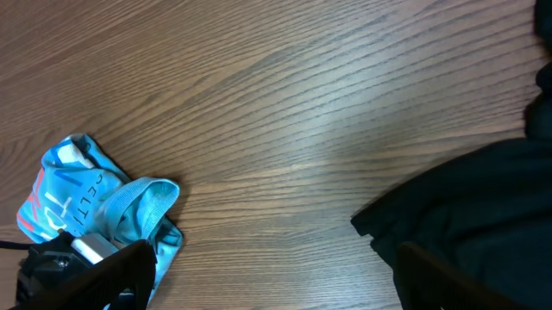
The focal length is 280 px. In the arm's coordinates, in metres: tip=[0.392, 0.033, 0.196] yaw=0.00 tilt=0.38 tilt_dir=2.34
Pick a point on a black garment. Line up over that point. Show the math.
Black garment: pixel (470, 209)
Spot straight below the gripper: (327, 156)
Error right in the image ~ 0.128 m
Error up in the image ~ -0.039 m
Image right, in the arm's axes = (cos(yaw), sin(yaw)) = (cos(0.00), sin(0.00)) = (1.000, 0.000)
Image up, in the arm's axes = (-sin(yaw), cos(yaw)) = (0.000, 1.000)
Move = error right * image right + error up * image up = 0.128 * (1.000, 0.000) + (-0.039) * (0.000, 1.000) = (0.128, -0.039) m
Target = tip + move = (0.392, 0.033) + (0.128, -0.039) = (0.520, -0.006) m
Length of the move = sqrt(0.128**2 + (-0.039)**2) = 0.134 m
Lined up before moving (within 0.02 m)? 0.134 >= 0.02, so no
